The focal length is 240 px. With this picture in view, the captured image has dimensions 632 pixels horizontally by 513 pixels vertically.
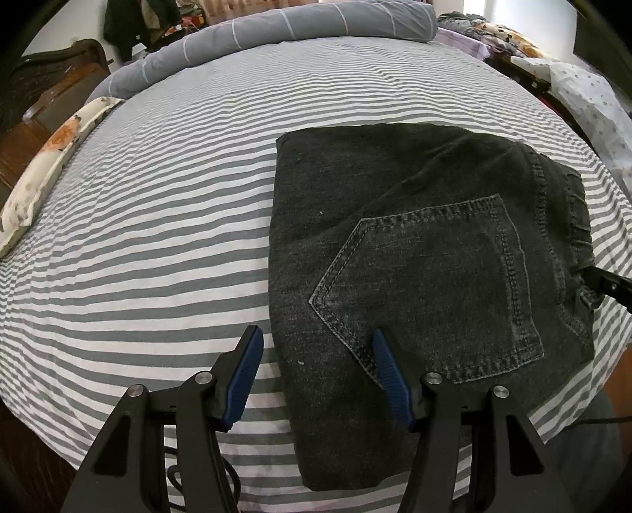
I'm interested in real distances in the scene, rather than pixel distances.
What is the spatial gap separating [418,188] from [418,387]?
12.2 centimetres

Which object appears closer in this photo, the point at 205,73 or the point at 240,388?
the point at 240,388

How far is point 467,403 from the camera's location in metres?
0.062

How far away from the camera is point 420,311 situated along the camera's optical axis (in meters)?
0.117

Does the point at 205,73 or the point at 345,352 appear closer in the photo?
the point at 345,352

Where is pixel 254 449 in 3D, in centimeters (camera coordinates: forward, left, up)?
(10.4, 3.5, -10.2)

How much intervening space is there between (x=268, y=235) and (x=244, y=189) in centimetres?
5.5

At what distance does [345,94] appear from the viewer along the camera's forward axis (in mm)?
267

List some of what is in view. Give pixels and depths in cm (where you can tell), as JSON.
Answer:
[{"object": "grey-and-white striped bed sheet", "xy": [157, 220], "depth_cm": 18.1}, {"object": "dark grey denim pants", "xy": [427, 252], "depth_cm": 12.8}, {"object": "rolled grey duvet", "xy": [284, 23]}, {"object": "floral pillow", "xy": [47, 157]}]

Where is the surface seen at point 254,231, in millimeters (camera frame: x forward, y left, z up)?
(166, 44, 25)

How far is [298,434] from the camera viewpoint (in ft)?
0.316

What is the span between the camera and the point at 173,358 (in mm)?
126

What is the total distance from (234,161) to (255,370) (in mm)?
190

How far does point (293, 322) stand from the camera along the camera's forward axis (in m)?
0.120

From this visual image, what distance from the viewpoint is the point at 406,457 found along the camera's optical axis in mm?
84

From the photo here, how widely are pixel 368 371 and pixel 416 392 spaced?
0.041 meters

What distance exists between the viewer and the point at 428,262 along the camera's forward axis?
0.126 meters
